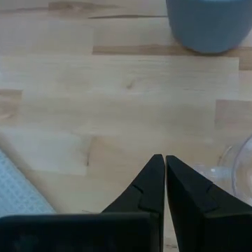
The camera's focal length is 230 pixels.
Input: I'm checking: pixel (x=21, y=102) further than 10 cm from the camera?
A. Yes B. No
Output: A
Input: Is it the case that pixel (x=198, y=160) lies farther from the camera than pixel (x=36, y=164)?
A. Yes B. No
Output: B
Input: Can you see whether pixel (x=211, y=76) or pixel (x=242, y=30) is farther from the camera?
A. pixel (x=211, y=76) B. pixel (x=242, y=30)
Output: A
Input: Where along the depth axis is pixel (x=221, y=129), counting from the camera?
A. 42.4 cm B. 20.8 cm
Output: B
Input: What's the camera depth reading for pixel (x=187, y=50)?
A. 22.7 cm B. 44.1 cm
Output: A
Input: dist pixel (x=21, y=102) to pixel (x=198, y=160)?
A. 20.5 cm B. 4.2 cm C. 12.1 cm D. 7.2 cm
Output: A
